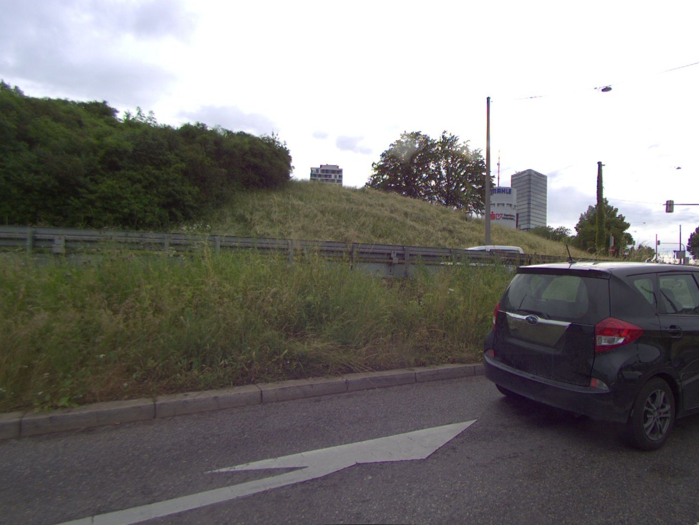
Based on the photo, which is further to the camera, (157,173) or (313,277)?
(157,173)

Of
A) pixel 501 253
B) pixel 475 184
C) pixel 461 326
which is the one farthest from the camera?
pixel 475 184

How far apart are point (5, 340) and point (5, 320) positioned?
0.71ft

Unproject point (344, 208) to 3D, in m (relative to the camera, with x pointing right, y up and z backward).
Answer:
(-0.32, 3.75, -30.96)

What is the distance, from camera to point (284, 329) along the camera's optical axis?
599 cm

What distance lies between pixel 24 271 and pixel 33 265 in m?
0.73

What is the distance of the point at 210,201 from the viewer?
27.2 metres

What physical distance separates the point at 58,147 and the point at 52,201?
252 centimetres

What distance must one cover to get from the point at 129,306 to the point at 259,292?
1680mm

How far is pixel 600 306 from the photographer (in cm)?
353

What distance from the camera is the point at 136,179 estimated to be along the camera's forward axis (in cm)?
2217

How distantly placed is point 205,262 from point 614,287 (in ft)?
17.3

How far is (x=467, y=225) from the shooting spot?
121 feet

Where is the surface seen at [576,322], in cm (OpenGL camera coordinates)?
(184, -47, -341)

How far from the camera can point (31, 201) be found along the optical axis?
1928 cm

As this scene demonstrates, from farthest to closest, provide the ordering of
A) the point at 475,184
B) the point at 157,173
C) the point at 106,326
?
the point at 475,184
the point at 157,173
the point at 106,326

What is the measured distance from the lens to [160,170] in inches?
896

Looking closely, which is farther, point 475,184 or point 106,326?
point 475,184

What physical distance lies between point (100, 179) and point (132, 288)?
18.4 meters

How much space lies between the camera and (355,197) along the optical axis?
35104 millimetres

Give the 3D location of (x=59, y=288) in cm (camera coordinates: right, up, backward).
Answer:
(-358, -31, -552)

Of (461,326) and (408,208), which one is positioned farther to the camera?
(408,208)

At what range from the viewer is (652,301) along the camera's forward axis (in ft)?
13.5
